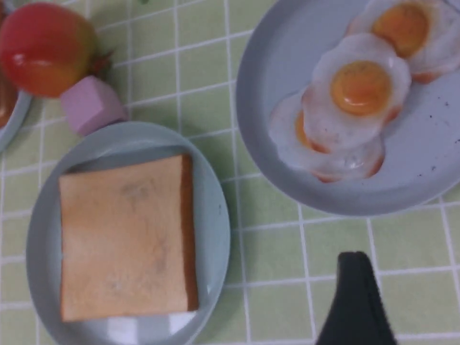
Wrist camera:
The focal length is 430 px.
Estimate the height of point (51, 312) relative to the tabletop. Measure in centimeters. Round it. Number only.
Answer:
2
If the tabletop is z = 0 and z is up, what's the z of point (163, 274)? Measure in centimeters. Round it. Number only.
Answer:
4
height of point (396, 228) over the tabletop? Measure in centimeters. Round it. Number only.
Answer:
0
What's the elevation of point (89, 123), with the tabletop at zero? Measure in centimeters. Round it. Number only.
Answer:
3
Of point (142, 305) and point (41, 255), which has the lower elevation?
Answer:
point (41, 255)
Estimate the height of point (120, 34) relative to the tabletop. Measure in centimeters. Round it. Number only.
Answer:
0
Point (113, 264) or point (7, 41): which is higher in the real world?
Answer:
point (7, 41)
